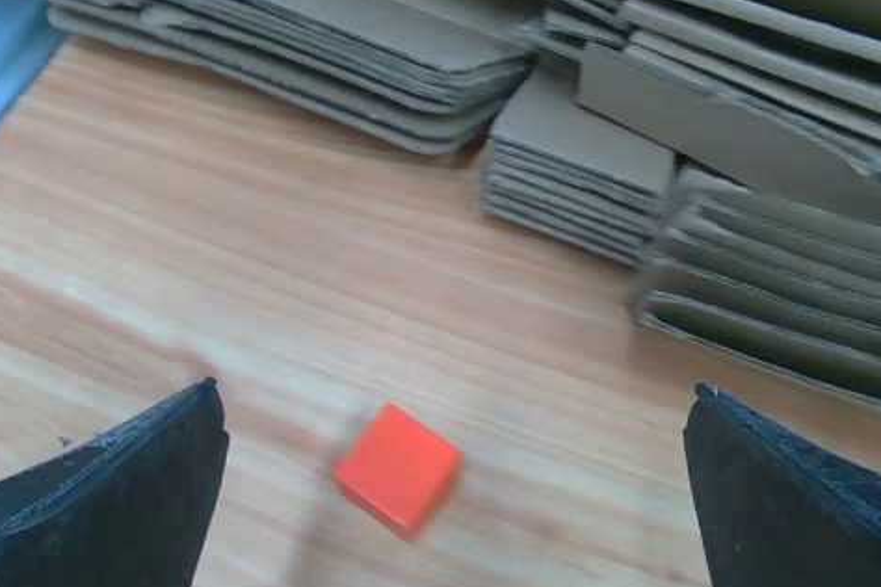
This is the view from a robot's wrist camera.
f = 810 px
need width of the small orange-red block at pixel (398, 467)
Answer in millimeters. About 28 millimeters, judging by the image.
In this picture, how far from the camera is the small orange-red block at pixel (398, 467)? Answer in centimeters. It's 21.2 centimeters away.
